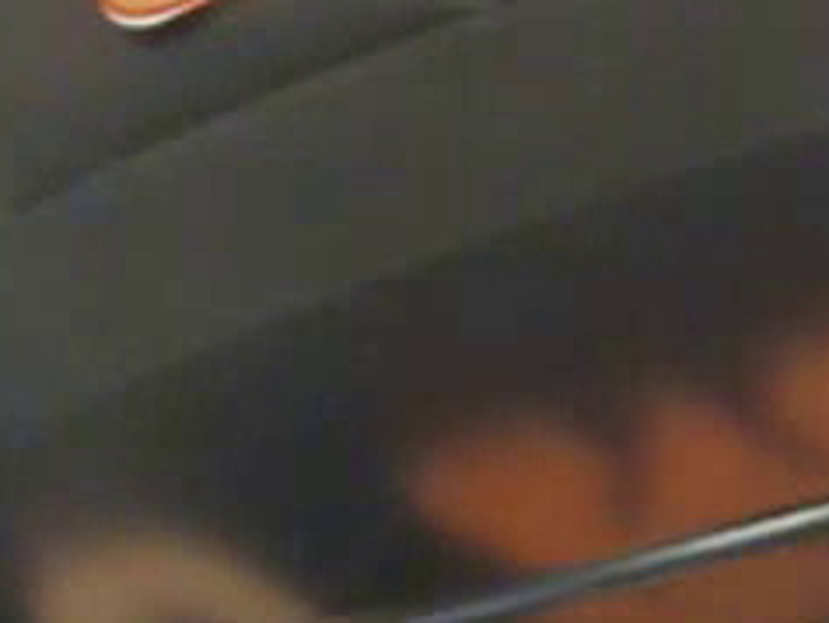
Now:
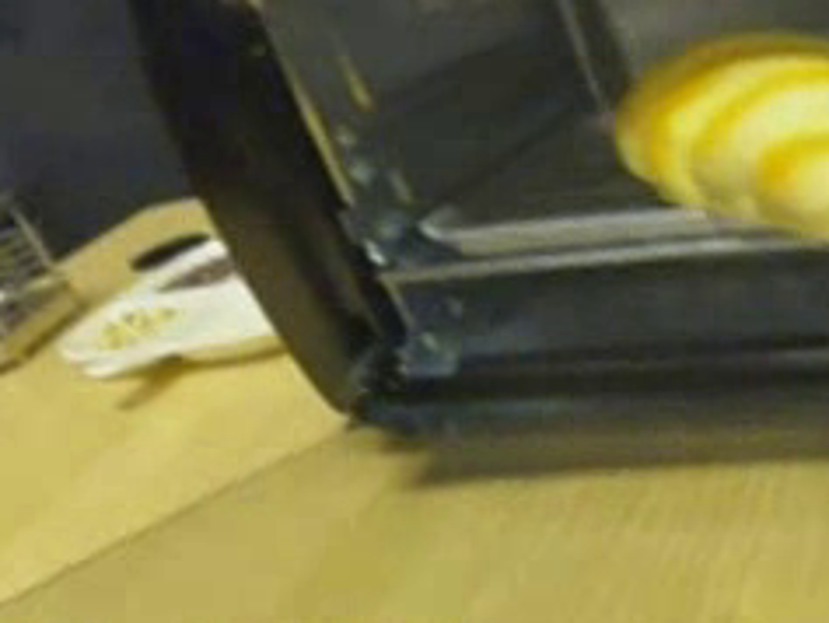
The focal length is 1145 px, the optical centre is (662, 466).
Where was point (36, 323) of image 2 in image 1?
out of view
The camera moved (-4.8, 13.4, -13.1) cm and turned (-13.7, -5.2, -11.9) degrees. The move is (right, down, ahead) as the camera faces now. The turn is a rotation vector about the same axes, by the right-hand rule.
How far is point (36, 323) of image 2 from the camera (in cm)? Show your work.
Match in image 1: out of view, so can't triangulate
Depth ~ 58.0 cm
